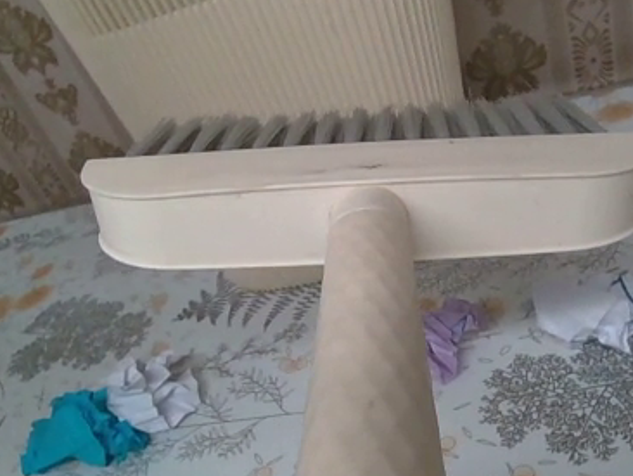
Say how much deeper the spot at pixel x=575, y=52 sits than the spot at pixel x=381, y=471.
A: 22.5 cm B: 47.8 cm
B: 47.8 cm
i need the depth for the spot at pixel x=609, y=435
A: 4.5 cm B: 15.9 cm C: 8.5 cm D: 29.8 cm
D: 29.8 cm
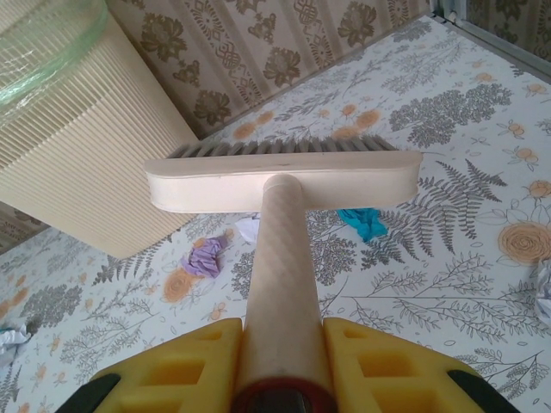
i need the depth for the spot at pixel x=254, y=83
A: 9.0 cm B: 16.8 cm C: 58.7 cm D: 31.4 cm
C: 58.7 cm
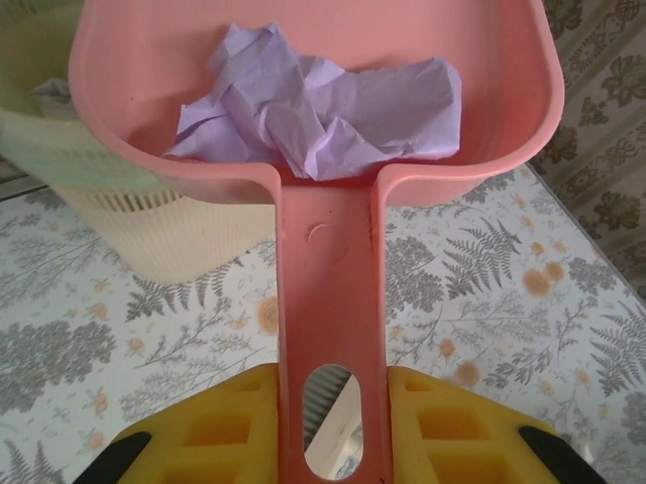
i need the depth for the spot at pixel x=143, y=17
A: 13.2 cm B: 7.3 cm C: 43.5 cm D: 24.0 cm
A: 13.2 cm
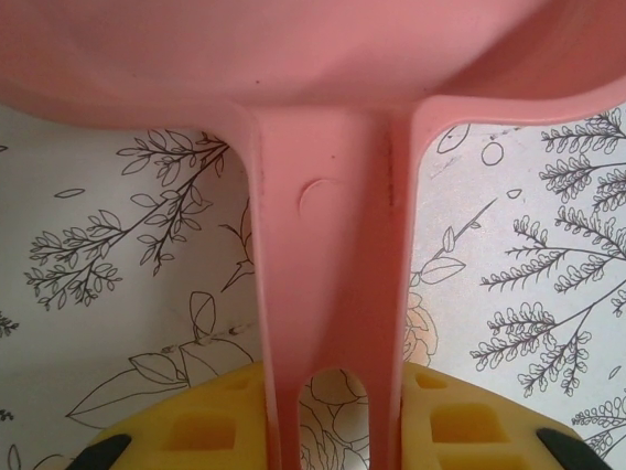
i need the depth for the spot at pixel x=236, y=238
A: 9.8 cm B: 1.6 cm C: 3.0 cm D: 5.4 cm
A: 9.8 cm
